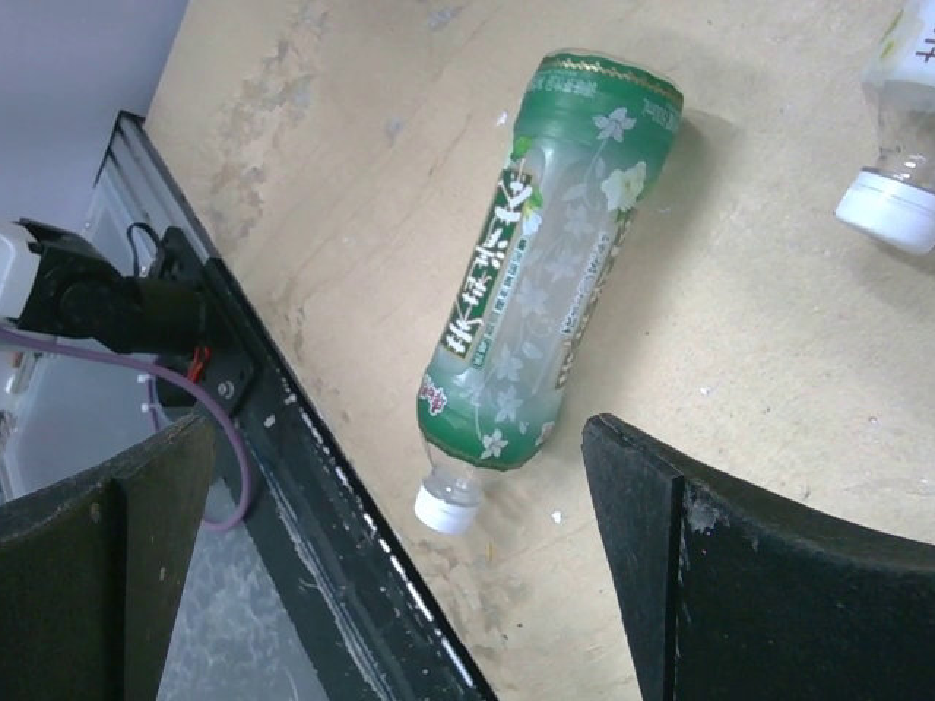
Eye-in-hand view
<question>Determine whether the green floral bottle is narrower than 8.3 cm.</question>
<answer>Yes.</answer>
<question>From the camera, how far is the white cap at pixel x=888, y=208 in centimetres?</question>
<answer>19.2</answer>
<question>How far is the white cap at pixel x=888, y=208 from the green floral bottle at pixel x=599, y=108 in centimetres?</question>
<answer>10.1</answer>
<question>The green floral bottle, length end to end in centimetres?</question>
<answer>21.6</answer>
